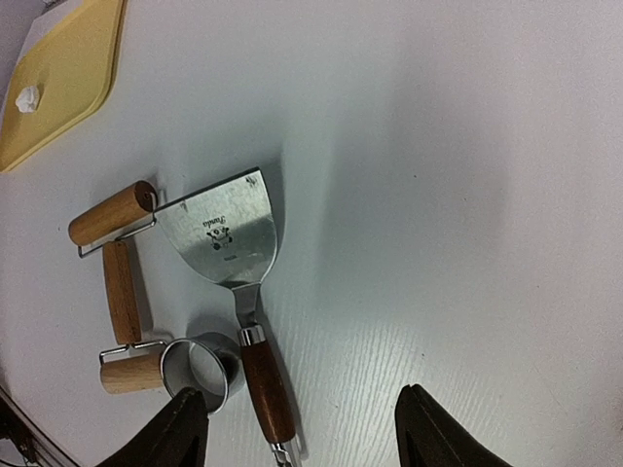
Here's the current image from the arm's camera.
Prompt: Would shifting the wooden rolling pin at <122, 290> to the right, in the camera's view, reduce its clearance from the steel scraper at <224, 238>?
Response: yes

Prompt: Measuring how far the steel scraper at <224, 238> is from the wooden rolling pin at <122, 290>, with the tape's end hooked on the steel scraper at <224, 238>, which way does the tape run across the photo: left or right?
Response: left

